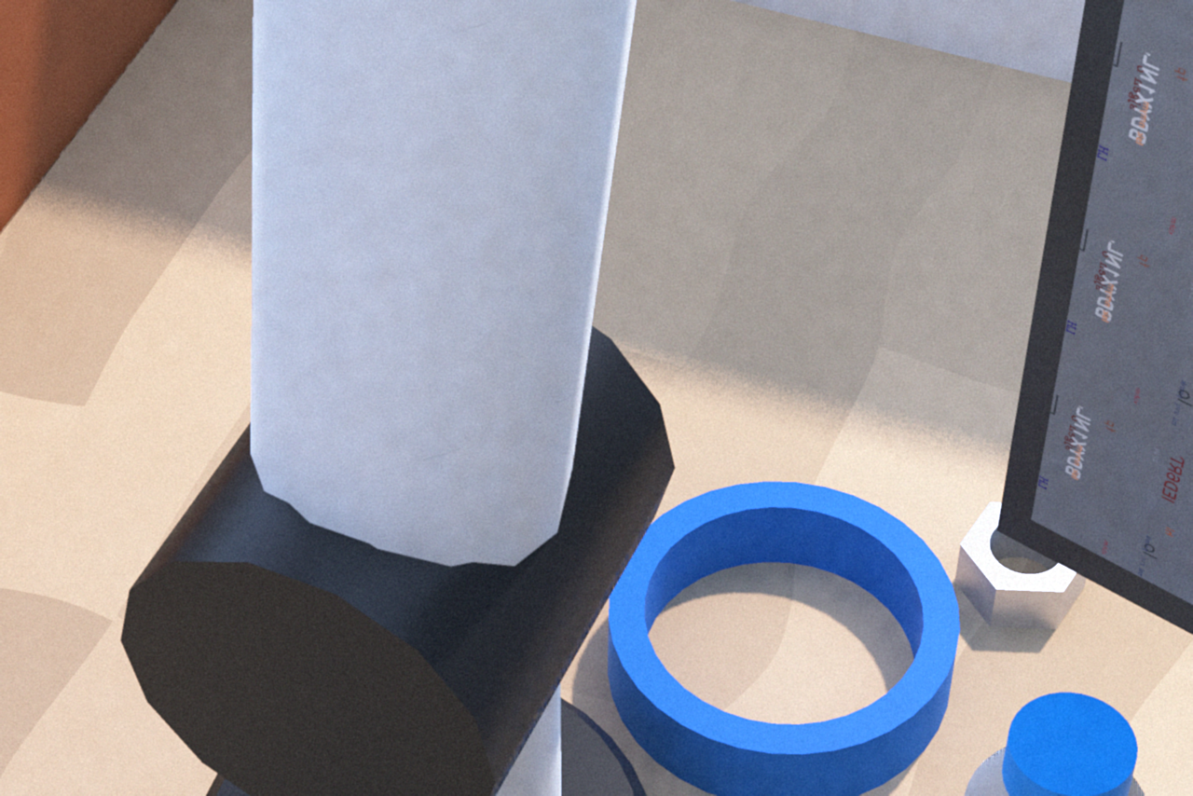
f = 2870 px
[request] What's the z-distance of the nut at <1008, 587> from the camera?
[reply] 797 mm
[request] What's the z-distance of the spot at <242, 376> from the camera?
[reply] 875 mm
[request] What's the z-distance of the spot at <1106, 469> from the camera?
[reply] 691 mm
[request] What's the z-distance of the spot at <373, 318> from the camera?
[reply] 532 mm
